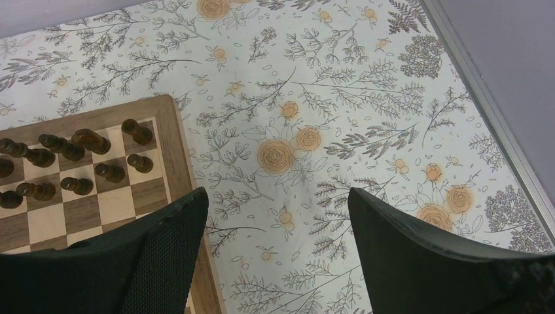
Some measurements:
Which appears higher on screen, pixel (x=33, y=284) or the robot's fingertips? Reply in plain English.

In the frame, the robot's fingertips appear higher than pixel (x=33, y=284).

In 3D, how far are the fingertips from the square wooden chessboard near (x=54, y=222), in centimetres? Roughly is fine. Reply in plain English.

The distance separating the square wooden chessboard near (x=54, y=222) from the fingertips is 23 cm.

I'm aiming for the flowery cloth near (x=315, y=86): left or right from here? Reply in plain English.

The flowery cloth near (x=315, y=86) is positioned to the gripper's right.

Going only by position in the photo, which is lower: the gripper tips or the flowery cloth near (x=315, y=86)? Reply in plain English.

In the photo, the gripper tips appear lower than the flowery cloth near (x=315, y=86).

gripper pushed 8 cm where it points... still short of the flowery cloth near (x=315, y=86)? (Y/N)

Y

